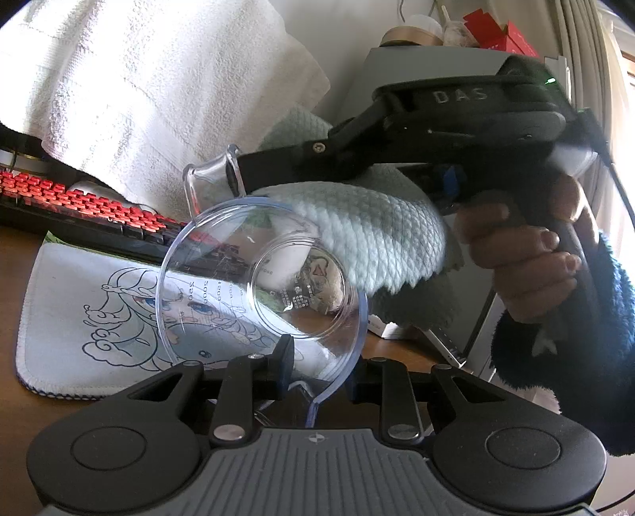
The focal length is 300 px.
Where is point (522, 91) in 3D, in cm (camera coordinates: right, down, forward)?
(7.8, -7.1, 7.5)

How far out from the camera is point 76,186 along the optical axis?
0.880ft

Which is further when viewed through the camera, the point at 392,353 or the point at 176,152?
the point at 176,152

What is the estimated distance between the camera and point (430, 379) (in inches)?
3.47

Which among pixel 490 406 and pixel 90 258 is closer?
pixel 490 406

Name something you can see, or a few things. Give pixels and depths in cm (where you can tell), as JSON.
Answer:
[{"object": "clear plastic measuring cup", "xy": [262, 286]}, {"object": "knitted cloth", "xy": [369, 234], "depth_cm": 10.3}]

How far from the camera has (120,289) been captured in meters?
0.163

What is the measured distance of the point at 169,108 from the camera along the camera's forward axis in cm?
32.5

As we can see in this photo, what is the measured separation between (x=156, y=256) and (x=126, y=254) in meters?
0.032

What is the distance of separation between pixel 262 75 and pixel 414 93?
44.0cm

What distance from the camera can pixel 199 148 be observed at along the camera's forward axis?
0.399m

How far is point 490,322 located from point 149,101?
592 mm

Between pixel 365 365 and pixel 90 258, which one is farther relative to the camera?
pixel 90 258

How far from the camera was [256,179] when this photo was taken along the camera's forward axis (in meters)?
0.115

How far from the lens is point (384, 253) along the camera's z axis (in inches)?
4.09

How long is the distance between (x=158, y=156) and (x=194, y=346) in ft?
1.145

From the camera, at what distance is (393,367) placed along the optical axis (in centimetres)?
9.4

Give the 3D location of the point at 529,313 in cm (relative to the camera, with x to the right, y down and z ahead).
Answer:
(11.5, 2.1, 13.0)
